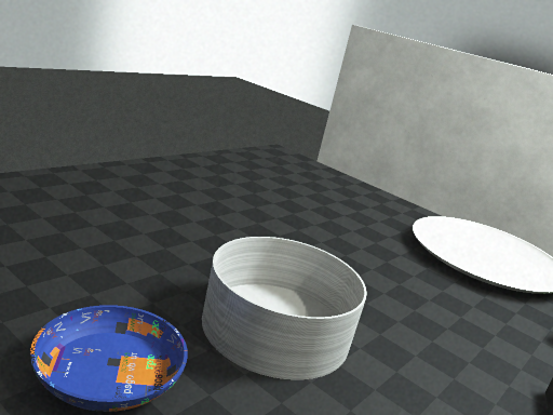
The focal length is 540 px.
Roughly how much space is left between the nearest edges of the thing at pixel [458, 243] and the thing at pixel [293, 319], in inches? Around 7.7in
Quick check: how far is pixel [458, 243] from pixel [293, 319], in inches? Around 16.0in
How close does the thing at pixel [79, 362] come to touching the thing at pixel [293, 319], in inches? Around 1.2in
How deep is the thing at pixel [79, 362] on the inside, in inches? Around 0.6in
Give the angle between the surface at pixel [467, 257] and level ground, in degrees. Around 0°
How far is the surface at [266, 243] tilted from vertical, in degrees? Around 2°
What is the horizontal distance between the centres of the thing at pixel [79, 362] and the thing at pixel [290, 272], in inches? Around 5.5in
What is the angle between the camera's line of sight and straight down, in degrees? Around 69°
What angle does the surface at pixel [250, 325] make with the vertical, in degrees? Around 0°
